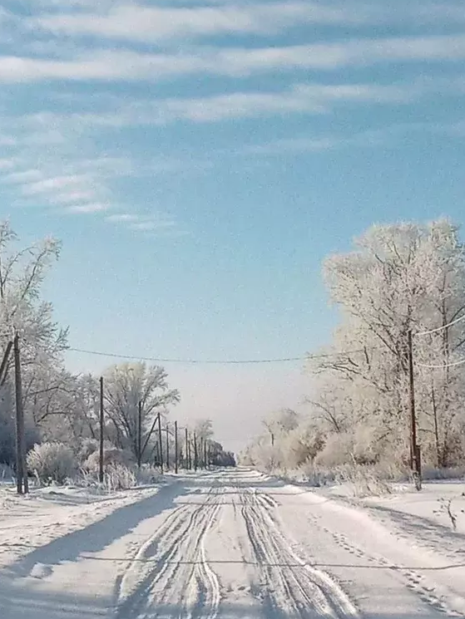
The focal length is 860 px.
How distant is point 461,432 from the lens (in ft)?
135

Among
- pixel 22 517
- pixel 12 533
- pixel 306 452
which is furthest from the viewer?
pixel 306 452

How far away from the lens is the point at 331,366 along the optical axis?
46.4 metres

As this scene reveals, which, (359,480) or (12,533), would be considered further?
(359,480)

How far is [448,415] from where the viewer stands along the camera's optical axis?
4087 centimetres

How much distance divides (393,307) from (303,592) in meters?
34.4

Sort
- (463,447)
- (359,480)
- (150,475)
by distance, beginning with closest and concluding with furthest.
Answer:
1. (359,480)
2. (463,447)
3. (150,475)

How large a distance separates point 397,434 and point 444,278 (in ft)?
26.5

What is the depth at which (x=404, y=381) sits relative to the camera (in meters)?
41.4

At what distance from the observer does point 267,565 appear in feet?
39.0

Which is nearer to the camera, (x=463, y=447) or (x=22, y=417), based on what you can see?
(x=22, y=417)

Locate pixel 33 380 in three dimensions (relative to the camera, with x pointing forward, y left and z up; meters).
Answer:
(54.62, 12.64, -4.55)

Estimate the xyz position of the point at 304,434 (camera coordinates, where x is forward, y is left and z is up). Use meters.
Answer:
(70.64, -5.89, -10.33)

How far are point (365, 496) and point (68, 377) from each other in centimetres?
3413

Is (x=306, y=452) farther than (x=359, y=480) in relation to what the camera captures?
Yes

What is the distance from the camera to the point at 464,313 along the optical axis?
142ft

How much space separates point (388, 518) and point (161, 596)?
34.2 ft

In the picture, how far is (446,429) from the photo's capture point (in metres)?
41.2

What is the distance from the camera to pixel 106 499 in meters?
31.0

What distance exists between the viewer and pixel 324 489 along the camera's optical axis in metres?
35.9

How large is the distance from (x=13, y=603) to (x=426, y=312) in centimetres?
3605

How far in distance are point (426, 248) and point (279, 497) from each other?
16895 mm

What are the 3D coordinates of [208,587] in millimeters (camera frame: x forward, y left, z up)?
(9938, 279, -3223)
